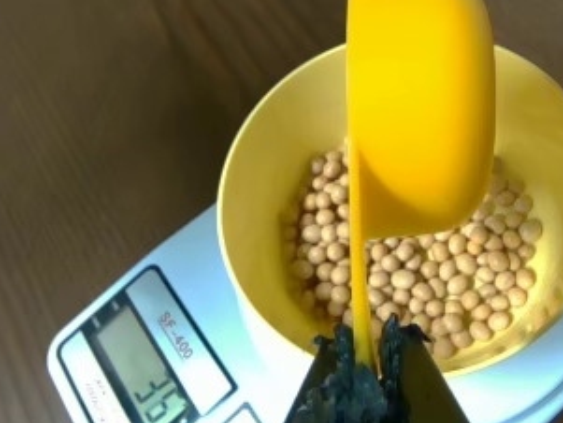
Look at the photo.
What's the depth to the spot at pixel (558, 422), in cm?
~21.7 centimeters

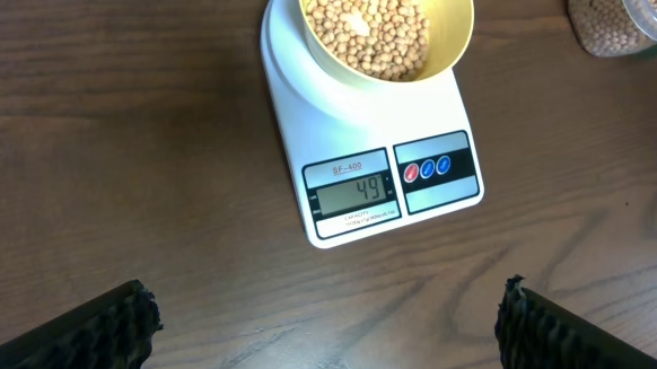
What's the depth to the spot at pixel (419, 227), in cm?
~29.8 centimeters

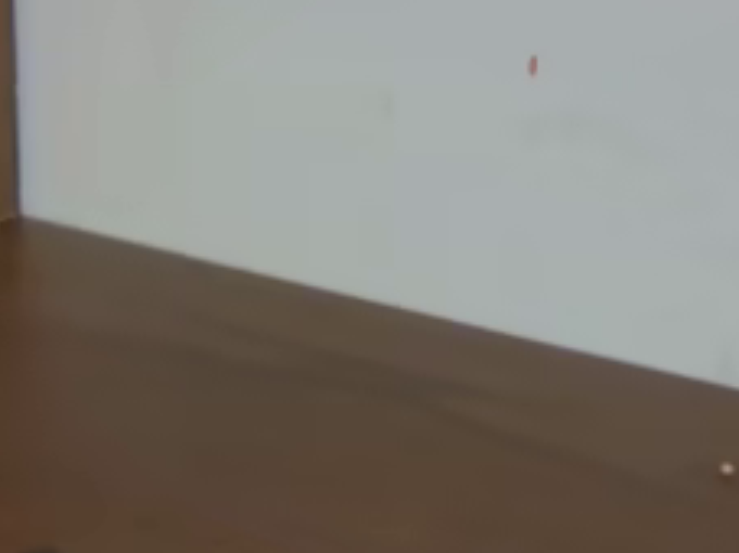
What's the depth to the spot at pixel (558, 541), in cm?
~46.5 centimeters

